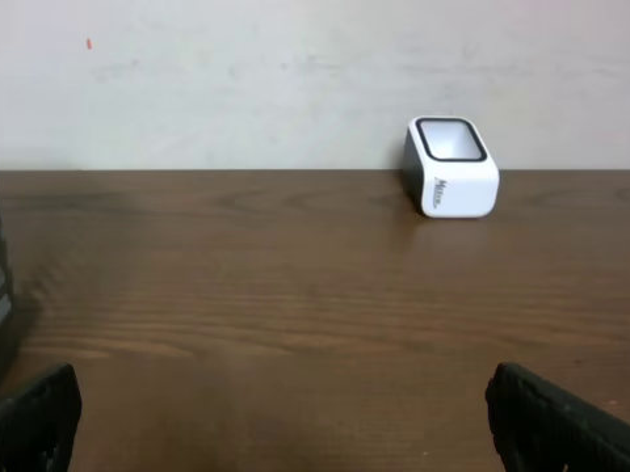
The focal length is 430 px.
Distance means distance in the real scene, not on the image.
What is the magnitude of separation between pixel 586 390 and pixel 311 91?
0.430 meters

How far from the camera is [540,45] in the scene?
568 mm

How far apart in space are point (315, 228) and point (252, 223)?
68 mm

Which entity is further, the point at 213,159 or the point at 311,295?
the point at 213,159

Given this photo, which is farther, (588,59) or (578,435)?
(588,59)

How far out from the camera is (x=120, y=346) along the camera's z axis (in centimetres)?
30.2

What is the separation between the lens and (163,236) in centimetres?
42.5

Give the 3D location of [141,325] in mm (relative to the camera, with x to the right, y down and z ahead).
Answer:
(-136, 70, 321)

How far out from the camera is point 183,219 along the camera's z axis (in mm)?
455

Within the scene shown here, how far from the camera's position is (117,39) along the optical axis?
493 millimetres

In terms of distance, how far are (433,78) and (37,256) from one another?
20.08 inches

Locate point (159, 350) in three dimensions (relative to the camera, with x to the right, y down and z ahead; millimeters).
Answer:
(-114, 84, 302)

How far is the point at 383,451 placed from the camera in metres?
0.253

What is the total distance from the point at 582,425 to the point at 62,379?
9.8 centimetres

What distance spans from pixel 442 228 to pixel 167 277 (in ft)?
0.950

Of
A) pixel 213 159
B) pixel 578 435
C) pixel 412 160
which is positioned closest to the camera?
pixel 578 435

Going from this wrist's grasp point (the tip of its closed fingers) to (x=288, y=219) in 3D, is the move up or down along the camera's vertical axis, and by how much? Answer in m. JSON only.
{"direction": "up", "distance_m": 0.052}

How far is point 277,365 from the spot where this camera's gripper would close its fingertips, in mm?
215

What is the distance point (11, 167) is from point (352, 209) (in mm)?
476

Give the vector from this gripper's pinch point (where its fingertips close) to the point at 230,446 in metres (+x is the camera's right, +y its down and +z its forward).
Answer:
(-0.041, 0.090, 0.152)

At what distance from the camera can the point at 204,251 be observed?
0.409 metres

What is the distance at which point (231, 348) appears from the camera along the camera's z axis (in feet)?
1.018

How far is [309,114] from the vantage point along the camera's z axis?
0.570 metres

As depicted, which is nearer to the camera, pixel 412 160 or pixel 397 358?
pixel 397 358

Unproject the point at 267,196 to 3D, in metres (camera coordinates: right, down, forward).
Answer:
(-0.059, -0.048, 0.512)

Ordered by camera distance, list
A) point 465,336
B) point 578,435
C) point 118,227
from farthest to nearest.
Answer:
point 118,227
point 465,336
point 578,435

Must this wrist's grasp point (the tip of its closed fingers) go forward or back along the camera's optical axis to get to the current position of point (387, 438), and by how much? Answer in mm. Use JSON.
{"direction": "forward", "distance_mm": 166}
